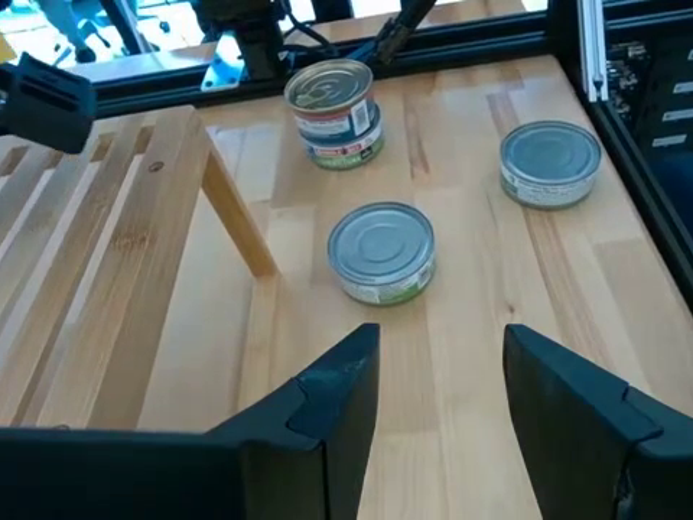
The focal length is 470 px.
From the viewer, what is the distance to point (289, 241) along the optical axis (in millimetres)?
434

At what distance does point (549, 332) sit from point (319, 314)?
6.92 inches

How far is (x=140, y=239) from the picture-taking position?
222mm

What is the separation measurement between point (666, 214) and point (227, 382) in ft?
1.248

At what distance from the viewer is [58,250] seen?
22.8cm

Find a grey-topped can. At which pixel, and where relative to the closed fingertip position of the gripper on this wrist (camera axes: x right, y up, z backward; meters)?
(380, 253), offset (0.007, 0.025, -0.256)

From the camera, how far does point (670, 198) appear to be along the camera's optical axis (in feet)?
2.444

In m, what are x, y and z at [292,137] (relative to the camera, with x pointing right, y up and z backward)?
(-0.059, 0.136, -0.532)

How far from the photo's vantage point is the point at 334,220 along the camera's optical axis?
0.440m

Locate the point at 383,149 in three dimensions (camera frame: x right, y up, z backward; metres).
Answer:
(0.040, 0.116, -0.490)

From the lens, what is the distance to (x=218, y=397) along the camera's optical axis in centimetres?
34.9

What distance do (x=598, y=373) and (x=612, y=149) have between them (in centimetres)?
43.4

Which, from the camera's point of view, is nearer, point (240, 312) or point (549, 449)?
point (549, 449)

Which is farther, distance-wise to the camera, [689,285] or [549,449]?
[689,285]

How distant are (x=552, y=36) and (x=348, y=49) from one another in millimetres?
247

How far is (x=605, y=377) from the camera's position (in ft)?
0.240

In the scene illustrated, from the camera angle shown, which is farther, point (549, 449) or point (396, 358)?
point (396, 358)

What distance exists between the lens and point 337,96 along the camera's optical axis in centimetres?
43.5
